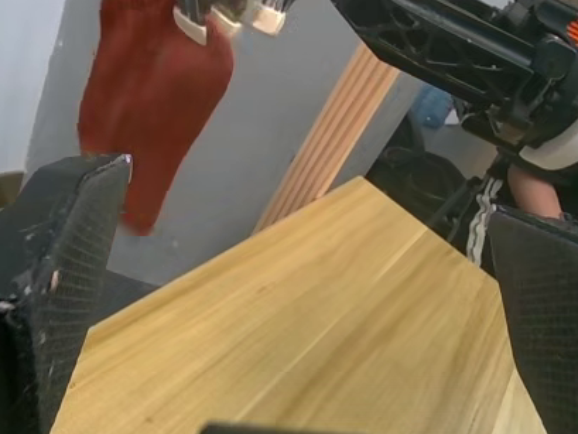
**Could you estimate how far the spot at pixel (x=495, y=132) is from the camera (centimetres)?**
approx. 22.5 centimetres

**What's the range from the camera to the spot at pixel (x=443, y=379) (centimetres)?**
approx. 46.1 centimetres

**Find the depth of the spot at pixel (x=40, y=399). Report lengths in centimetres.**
approx. 6.9 centimetres

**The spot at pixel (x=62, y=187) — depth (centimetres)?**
approx. 7.7 centimetres

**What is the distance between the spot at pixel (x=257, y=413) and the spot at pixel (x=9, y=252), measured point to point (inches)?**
approx. 12.6 inches

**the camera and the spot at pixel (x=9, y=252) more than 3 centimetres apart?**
yes

